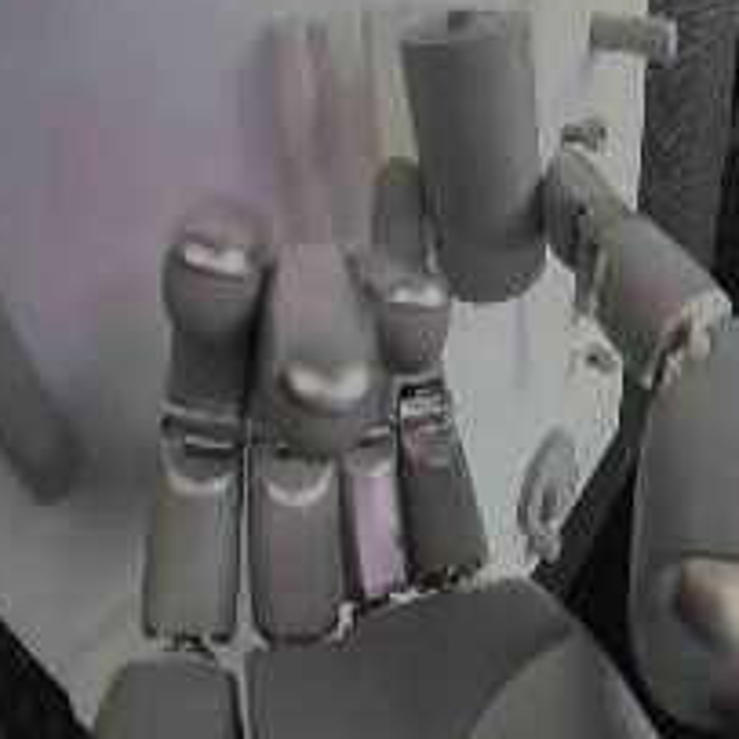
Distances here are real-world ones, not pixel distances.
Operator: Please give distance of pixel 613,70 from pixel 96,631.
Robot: 312 millimeters
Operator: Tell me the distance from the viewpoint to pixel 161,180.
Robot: 110 millimeters
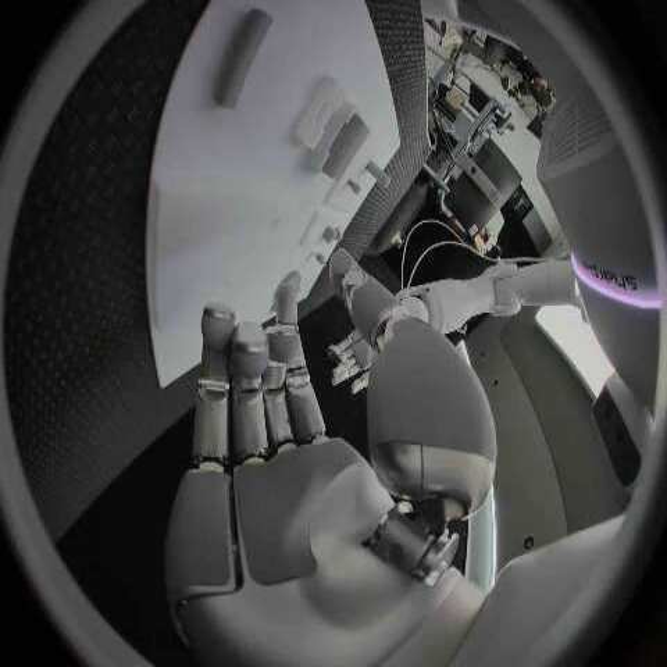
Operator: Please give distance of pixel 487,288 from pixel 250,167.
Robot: 528 millimeters
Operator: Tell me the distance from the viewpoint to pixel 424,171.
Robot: 926 millimeters
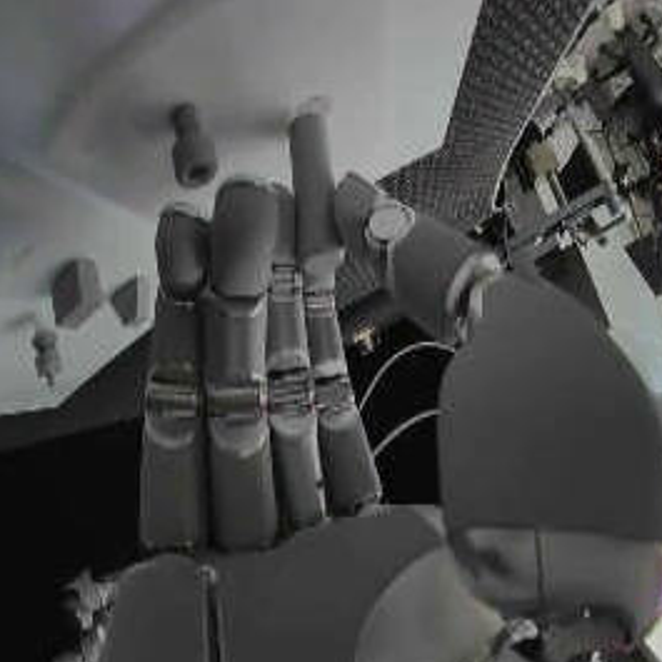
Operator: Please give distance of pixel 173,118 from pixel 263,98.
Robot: 34 millimeters
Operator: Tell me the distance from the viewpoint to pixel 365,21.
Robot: 101 millimeters
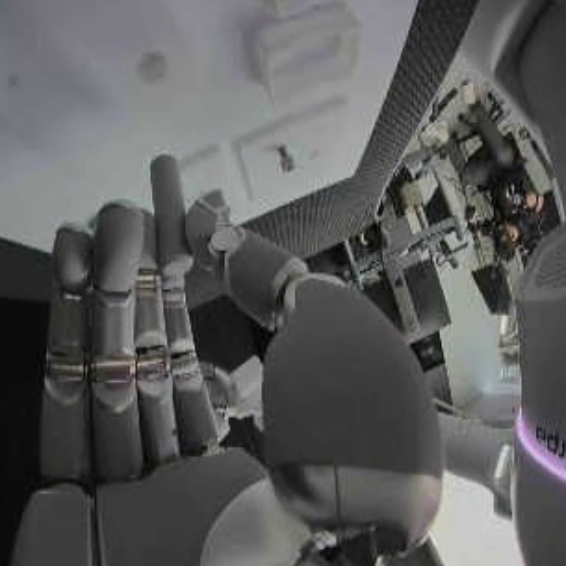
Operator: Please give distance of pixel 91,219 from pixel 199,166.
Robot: 116 millimeters
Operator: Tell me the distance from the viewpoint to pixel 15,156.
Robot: 92 millimeters
